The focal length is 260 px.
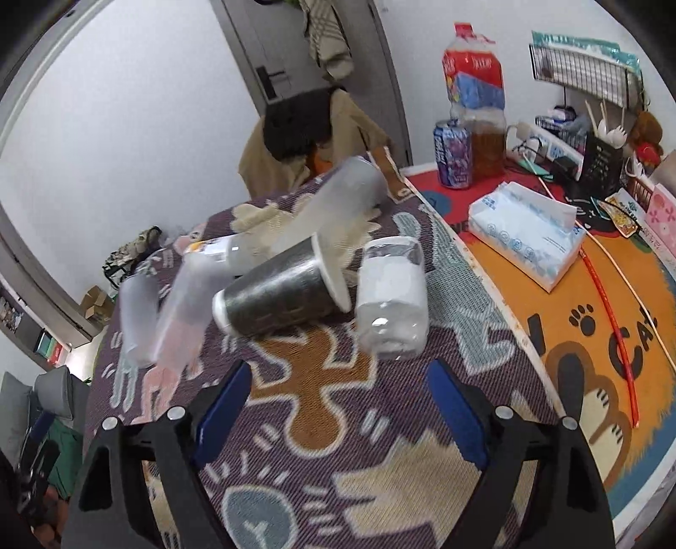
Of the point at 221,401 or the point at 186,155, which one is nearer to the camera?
the point at 221,401

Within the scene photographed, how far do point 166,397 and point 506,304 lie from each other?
1.441 ft

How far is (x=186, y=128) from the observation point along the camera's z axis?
1197mm

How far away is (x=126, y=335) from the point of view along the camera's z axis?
0.304 metres

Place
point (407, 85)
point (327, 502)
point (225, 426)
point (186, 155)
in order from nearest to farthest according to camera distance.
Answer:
1. point (225, 426)
2. point (327, 502)
3. point (407, 85)
4. point (186, 155)

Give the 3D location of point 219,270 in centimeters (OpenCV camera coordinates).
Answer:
(-16.0, -2.5, 32.2)

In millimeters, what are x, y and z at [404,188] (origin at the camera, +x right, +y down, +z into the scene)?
(114, -175, 413)

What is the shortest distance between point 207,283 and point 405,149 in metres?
1.805

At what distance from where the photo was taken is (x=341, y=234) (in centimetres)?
36.0

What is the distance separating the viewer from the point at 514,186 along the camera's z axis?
232 millimetres

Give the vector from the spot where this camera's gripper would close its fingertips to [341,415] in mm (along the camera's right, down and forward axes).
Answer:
(2, 77, 87)

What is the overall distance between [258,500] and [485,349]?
256 millimetres

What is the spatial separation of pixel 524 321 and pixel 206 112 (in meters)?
1.784

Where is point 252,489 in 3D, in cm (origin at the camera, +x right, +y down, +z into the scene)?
(-8.2, 19.0, 18.2)

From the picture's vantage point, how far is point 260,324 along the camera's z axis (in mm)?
262

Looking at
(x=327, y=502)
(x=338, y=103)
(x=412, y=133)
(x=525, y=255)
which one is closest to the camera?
(x=327, y=502)

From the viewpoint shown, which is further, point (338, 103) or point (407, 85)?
point (407, 85)

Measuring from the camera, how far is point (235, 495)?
18.0 cm

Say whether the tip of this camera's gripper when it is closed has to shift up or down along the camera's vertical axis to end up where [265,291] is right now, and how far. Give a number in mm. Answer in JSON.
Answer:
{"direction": "up", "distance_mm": 35}

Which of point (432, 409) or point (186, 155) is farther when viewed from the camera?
point (186, 155)

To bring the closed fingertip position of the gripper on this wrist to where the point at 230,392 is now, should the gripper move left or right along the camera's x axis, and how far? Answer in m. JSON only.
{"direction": "left", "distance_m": 0.043}

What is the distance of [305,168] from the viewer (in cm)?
87.3

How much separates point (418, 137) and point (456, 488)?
1.792 metres

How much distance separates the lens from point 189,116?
1149 millimetres

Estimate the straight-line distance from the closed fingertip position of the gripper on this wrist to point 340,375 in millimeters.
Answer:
122

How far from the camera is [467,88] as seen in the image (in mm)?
284

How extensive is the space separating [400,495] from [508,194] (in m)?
0.333
